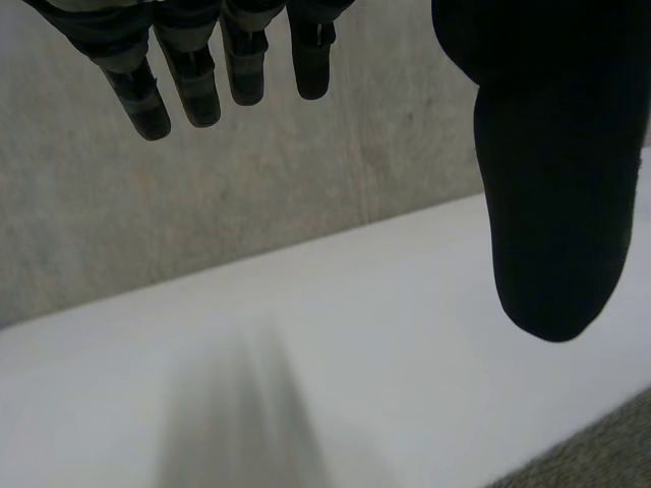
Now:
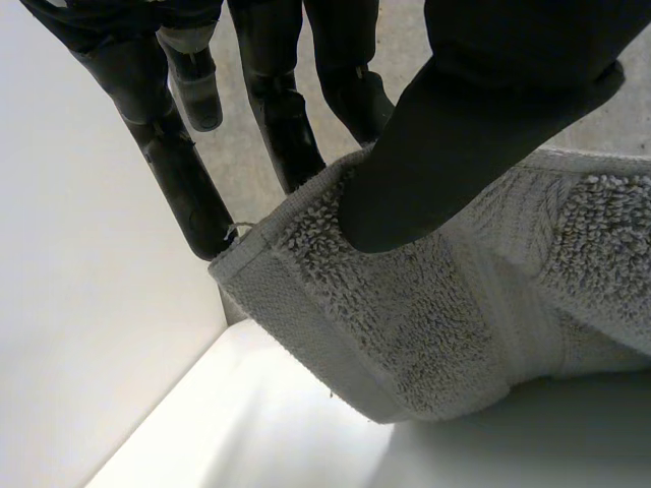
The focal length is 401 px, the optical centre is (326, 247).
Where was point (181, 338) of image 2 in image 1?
out of view
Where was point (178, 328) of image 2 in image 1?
out of view
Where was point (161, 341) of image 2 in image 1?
out of view
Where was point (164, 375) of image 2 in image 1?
out of view
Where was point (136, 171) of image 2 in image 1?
out of view
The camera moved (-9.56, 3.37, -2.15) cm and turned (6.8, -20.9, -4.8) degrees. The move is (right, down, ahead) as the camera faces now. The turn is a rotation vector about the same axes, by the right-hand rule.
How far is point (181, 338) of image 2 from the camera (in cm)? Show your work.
Same point in image 1: out of view, so can't triangulate
Depth ≈ 50.2 cm
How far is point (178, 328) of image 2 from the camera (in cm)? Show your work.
Same point in image 1: out of view, so can't triangulate
Depth ≈ 50.0 cm
